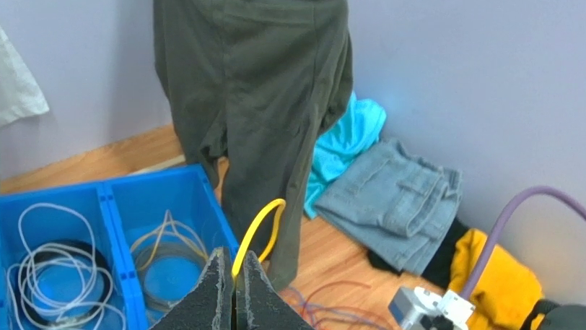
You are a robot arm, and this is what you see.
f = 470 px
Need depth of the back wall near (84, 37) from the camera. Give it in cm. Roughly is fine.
Roughly 72 cm.
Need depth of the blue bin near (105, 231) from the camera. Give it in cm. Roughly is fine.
Roughly 61 cm.
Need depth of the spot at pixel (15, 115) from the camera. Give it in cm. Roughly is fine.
Roughly 69 cm.
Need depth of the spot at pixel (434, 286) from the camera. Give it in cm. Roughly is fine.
Roughly 79 cm.
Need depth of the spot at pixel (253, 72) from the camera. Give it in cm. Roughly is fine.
Roughly 59 cm.
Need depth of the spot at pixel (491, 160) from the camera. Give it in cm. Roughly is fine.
Roughly 85 cm.
